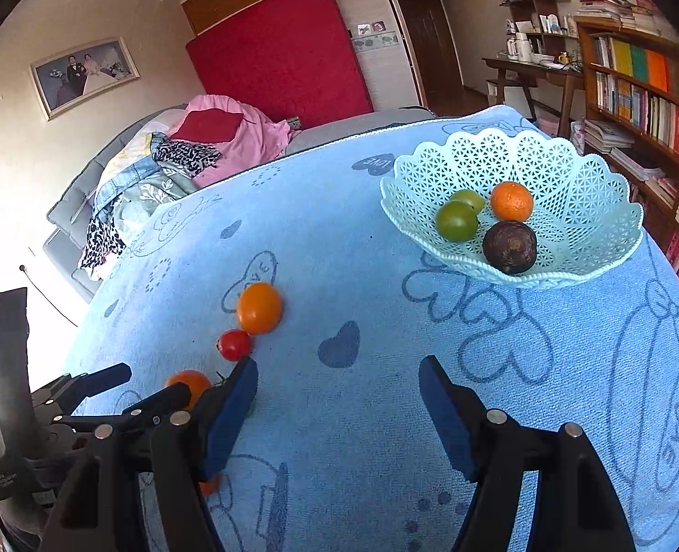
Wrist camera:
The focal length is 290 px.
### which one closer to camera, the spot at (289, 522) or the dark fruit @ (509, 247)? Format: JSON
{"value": "spot at (289, 522)"}

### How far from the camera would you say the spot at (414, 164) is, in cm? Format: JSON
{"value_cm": 25.2}

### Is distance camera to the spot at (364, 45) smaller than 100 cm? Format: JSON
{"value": false}

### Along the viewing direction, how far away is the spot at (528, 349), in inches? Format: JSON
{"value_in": 5.6}

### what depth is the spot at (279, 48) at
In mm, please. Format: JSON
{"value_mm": 2242}

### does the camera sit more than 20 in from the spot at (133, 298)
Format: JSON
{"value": false}

